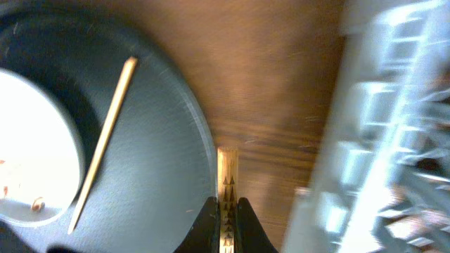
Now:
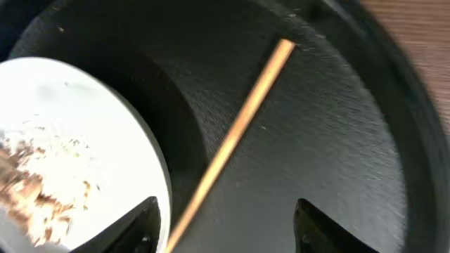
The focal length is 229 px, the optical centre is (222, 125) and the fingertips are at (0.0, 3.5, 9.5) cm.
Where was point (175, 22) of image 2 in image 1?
[73, 48]
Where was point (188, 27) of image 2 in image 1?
[80, 51]
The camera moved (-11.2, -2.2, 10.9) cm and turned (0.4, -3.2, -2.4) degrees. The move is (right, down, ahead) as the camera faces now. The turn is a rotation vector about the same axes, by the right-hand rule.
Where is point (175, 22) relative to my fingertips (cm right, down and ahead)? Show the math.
Match in image 1: (73, 48)
Lens distortion: small
Without the rotation = (73, 48) rotated by (-0.4, 3.2, 2.4) degrees = (94, 47)
Disparity in x = 94 − 175 = -81 px
Pixels from centre = 94 − 222 = -128 px
Depth = (focal length × move right − pixels from centre × move ahead) ÷ disparity = (229 × (-11.2) − (-128) × 10.9) ÷ (-81) = (-2564.8 − (-1395.2)) ÷ (-81) = -1169.6 ÷ (-81) = 14.4 cm
Right of the camera = (x − centre x) × depth ÷ focal length = (175 − 222) × 14.4 ÷ 229 = -3.0 cm
Down from the camera = (y − centre y) × depth ÷ focal length = (22 − 125) × 14.4 ÷ 229 = -6.5 cm
From the fingertips = (right, down, depth) − fingertips = (-3.0, -6.5, 14.4) − (0.0, 3.5, 9.5) = (-3.0, -10.0, 4.9) cm
Between the fingers? no
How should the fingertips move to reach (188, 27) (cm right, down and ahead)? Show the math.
Match in image 1: (80, 51)
Lens distortion: small
Without the rotation = (80, 51) rotated by (-0.4, 3.2, 2.4) degrees = (100, 50)
Disparity in x = 100 − 188 = -88 px
Pixels from centre = 100 − 222 = -122 px
Depth = (focal length × move right − pixels from centre × move ahead) ÷ disparity = (229 × (-11.2) − (-122) × 10.9) ÷ (-88) = (-2564.8 − (-1329.8)) ÷ (-88) = -1235 ÷ (-88) = 14.0 cm
Right of the camera = (x − centre x) × depth ÷ focal length = (188 − 222) × 14.0 ÷ 229 = -2.1 cm
Down from the camera = (y − centre y) × depth ÷ focal length = (27 − 125) × 14.0 ÷ 229 = -6.0 cm
From the fingertips = (right, down, depth) − fingertips = (-2.1, -6.0, 14.0) − (0.0, 3.5, 9.5) = (-2.1, -9.5, 4.5) cm
Between the fingers? no
